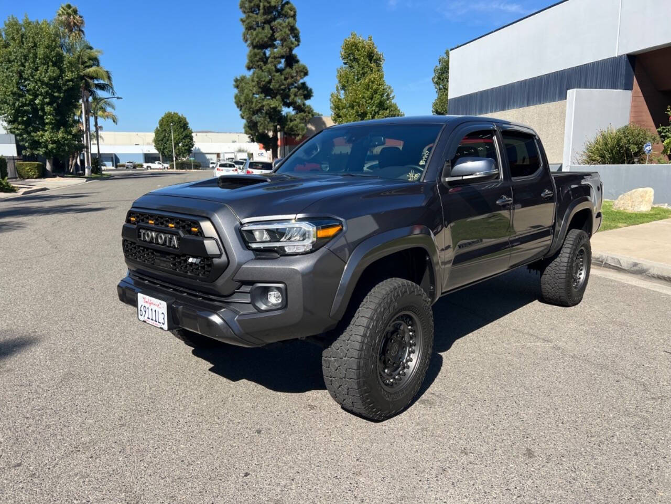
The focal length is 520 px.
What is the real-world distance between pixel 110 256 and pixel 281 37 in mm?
40995

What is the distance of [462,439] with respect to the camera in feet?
9.70

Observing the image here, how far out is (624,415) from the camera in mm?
3254

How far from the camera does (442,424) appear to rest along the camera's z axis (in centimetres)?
312

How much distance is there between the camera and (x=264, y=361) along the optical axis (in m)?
4.04

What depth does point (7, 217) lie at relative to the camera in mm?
13469

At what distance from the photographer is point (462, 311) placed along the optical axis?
539cm

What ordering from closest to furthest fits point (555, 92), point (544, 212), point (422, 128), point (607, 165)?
point (422, 128) < point (544, 212) < point (607, 165) < point (555, 92)

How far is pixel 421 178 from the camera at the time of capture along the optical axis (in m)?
3.60

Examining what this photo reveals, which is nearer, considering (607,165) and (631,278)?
(631,278)

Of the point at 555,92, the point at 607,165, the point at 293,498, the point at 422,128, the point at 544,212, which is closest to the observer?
the point at 293,498

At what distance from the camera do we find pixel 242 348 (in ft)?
14.2

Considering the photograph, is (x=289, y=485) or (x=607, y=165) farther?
(x=607, y=165)

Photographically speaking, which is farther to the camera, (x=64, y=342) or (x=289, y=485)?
(x=64, y=342)

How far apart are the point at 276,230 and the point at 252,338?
60 cm

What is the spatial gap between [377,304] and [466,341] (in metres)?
1.85

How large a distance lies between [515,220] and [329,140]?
1732mm

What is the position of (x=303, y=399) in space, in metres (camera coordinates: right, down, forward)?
(-0.21, 0.97, 3.43)

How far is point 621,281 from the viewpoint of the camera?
6844 millimetres

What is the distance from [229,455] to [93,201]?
57.7 feet

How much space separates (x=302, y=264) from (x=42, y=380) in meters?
2.29

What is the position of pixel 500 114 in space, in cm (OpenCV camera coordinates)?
(854, -713, 2681)

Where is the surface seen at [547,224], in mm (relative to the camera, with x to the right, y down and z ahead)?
(2011, -261, 4906)
